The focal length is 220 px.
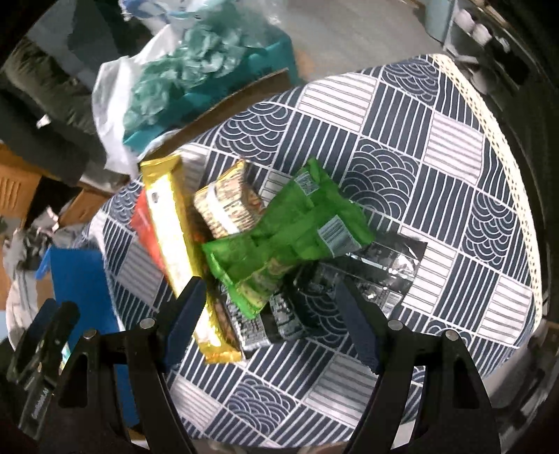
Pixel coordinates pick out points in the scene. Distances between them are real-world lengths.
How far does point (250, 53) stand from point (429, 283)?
37.7cm

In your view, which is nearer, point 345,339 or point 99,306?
point 345,339

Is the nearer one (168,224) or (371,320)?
(371,320)

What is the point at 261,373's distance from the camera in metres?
0.198

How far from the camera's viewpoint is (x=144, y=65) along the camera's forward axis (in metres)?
0.237

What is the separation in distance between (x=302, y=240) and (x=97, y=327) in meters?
0.329

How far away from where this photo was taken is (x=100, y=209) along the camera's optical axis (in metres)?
0.275

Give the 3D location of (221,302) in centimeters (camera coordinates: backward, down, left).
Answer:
(-19.7, 7.5, 4.7)

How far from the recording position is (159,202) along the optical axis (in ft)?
0.546

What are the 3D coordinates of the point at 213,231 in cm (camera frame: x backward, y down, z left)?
(-19.4, 0.5, 5.2)

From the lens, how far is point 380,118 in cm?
18.6

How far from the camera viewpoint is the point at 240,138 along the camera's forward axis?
0.722 feet

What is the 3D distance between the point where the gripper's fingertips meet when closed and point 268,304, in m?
0.063

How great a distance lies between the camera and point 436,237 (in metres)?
0.167

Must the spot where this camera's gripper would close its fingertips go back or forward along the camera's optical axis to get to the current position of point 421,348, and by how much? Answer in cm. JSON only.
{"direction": "back", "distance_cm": 7.1}

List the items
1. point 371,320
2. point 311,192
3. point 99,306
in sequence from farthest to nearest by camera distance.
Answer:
point 99,306
point 311,192
point 371,320

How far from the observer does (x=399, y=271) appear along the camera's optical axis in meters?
0.158

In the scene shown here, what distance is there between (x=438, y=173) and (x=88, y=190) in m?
0.972

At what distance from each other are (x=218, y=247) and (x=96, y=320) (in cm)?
26.5

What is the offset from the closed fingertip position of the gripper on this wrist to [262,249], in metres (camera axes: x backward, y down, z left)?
(-0.017, -0.021, 0.006)

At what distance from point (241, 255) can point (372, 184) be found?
0.467ft

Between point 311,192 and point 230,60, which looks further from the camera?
point 230,60

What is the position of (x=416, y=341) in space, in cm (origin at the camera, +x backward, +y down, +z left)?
(-6.2, 4.6, -5.8)

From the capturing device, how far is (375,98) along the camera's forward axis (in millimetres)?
182

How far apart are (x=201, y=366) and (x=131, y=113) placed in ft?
1.298

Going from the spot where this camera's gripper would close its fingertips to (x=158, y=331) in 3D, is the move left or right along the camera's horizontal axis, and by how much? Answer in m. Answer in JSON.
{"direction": "left", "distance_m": 0.045}

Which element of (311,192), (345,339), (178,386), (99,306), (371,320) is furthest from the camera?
(99,306)
